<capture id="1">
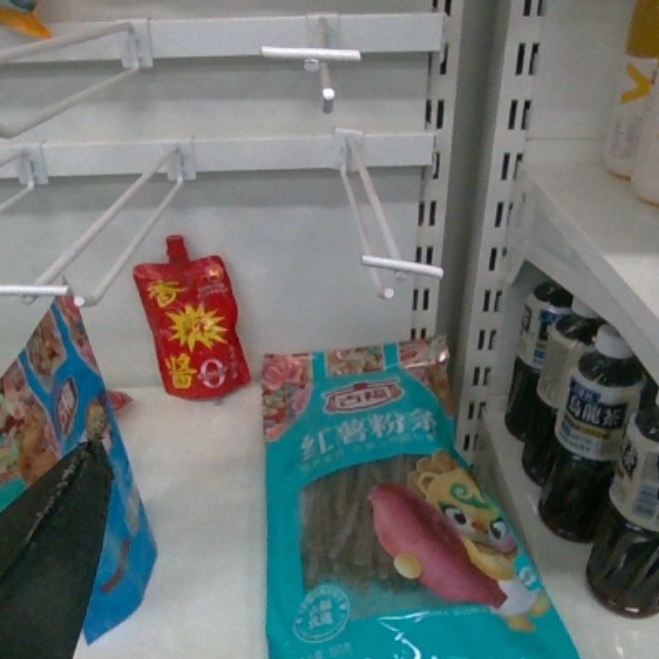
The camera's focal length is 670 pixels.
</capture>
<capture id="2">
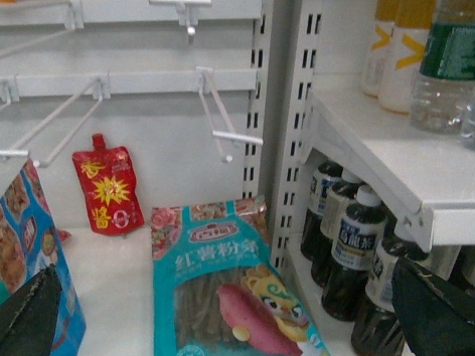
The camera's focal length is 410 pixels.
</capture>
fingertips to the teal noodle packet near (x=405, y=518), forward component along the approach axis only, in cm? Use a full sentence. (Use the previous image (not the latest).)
Depth-wise, along the approach, the teal noodle packet near (x=405, y=518) lies in front of the fingers by 28.6 cm.

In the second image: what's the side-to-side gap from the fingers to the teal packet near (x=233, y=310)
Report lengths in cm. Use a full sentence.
Compared with the fingertips, the teal packet near (x=233, y=310) sits off to the side by 5.1 cm right.

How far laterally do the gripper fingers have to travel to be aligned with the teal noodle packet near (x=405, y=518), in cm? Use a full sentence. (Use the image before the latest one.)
The horizontal offset in the image from the tool tip to the teal noodle packet near (x=405, y=518) is 5.9 cm right.

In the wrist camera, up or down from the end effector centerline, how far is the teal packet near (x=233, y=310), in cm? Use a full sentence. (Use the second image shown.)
The up/down offset of the teal packet near (x=233, y=310) from the tool axis, in the gripper's own frame, is 30.2 cm down.

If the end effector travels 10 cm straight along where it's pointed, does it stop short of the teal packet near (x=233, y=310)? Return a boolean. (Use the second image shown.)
true

